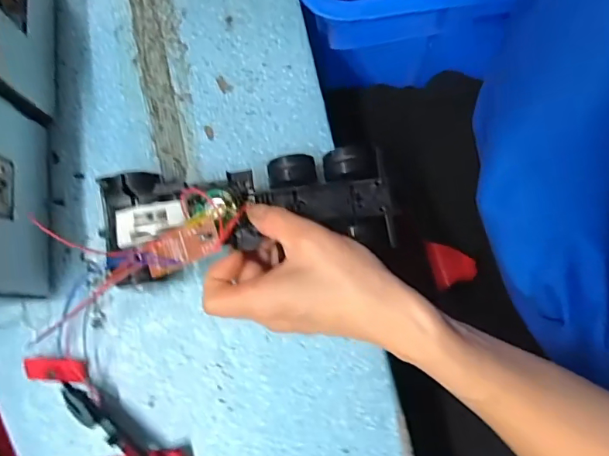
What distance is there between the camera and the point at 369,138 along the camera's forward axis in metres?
0.479

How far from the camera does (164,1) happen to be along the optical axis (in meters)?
0.365

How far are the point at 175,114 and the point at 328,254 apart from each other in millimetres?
175

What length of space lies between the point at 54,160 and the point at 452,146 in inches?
13.71

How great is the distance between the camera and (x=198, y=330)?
32.3 centimetres

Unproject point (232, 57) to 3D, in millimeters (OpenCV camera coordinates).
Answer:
(-54, -129, 356)

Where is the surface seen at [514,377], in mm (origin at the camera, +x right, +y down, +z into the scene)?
(114, 82, 259)

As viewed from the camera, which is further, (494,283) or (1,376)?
(494,283)

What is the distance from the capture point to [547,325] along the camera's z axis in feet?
1.166

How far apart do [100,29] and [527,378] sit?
381mm

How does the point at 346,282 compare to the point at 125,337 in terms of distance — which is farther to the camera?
the point at 125,337

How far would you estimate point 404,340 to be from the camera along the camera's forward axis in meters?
0.253

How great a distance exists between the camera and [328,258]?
0.253 meters

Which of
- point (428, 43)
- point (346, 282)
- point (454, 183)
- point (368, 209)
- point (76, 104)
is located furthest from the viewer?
point (454, 183)

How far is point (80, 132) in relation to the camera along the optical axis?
348mm

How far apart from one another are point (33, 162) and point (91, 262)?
0.263ft

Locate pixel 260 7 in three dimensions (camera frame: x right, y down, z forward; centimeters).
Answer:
(-3.3, -17.0, 36.1)

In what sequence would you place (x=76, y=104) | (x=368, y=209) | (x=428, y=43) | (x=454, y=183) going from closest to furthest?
(x=368, y=209)
(x=76, y=104)
(x=428, y=43)
(x=454, y=183)

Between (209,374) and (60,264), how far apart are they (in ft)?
0.428

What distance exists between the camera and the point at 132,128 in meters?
0.348

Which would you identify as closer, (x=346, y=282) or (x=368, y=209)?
(x=346, y=282)

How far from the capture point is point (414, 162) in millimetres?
473

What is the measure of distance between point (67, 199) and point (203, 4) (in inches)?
7.13
